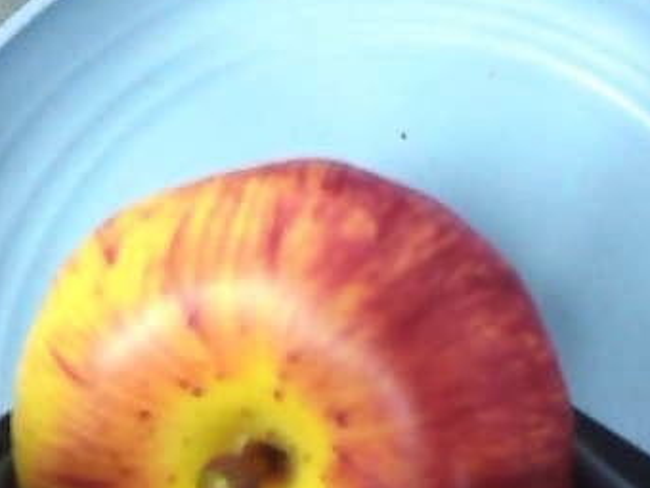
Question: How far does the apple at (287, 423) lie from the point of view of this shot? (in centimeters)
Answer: 8.8 cm from the camera.

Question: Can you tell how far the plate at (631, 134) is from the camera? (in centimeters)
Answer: 17.6 cm or so.

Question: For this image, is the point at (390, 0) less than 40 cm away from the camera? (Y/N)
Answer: Y.

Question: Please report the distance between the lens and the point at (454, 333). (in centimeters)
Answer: Roughly 9.0 cm.

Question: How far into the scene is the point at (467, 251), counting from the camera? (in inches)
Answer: It's about 3.8 in away.

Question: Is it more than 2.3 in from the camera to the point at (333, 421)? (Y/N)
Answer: Y.

